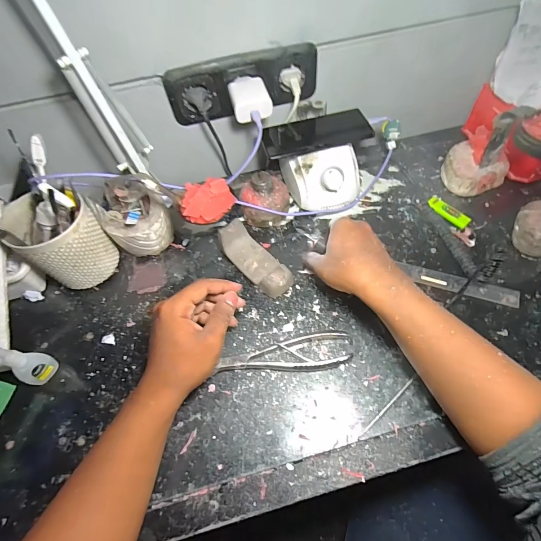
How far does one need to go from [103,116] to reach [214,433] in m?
0.39

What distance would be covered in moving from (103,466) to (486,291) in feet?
1.59

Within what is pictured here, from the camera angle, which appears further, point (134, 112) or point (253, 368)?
point (134, 112)

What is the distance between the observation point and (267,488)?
33.7cm

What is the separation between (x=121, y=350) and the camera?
1.413 feet

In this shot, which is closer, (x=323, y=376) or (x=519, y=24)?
(x=323, y=376)

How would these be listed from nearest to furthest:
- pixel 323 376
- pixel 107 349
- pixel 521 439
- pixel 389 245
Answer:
pixel 521 439, pixel 323 376, pixel 107 349, pixel 389 245

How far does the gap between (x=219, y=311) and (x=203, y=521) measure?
210 millimetres

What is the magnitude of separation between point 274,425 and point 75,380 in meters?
0.25

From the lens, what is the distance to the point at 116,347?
0.43m

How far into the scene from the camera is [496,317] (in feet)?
1.35

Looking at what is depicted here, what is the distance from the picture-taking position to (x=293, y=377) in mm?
394

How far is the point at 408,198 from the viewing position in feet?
1.73

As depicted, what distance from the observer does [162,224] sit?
0.47 meters

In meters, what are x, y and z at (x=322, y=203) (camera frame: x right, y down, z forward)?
(0.080, -0.101, 0.504)

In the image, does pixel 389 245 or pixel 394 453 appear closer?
pixel 394 453

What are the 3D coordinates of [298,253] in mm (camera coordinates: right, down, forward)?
(44, -24, 493)

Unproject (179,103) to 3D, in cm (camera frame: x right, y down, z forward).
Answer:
(-12.9, -23.9, 49.2)

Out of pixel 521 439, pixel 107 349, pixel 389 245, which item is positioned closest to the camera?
pixel 521 439

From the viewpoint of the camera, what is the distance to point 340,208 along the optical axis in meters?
0.53

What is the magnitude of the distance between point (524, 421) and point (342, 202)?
1.156 ft

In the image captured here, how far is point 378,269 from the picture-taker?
1.148ft

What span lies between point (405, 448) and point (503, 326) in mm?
203
